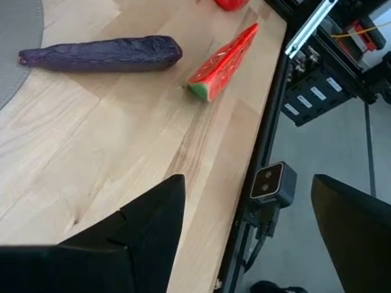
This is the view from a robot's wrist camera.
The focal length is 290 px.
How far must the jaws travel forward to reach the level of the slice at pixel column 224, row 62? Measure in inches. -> About 10.2 in along the axis.
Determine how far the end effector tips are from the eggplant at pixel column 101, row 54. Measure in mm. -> About 235 mm.
